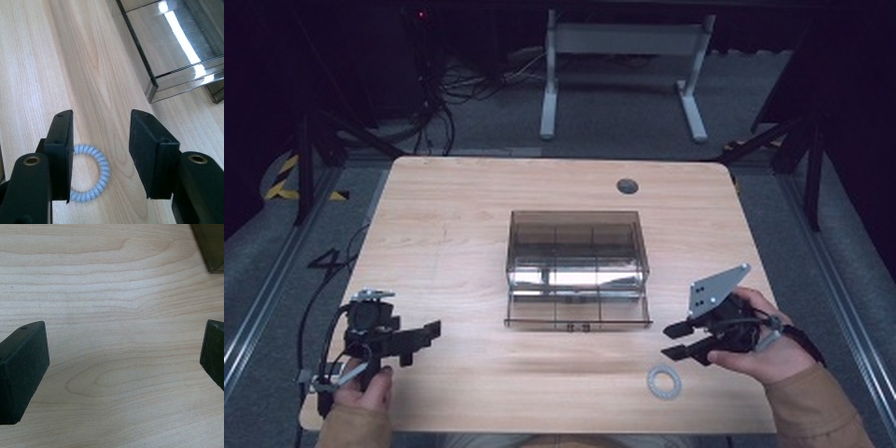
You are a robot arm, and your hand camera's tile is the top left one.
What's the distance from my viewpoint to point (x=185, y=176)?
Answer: ~6.8 centimeters
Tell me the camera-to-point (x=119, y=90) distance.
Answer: ~22.1 centimeters
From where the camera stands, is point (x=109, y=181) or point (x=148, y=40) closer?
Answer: point (x=109, y=181)
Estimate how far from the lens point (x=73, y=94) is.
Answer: ~21.7 centimeters
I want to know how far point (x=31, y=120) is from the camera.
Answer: ~20.7 centimeters
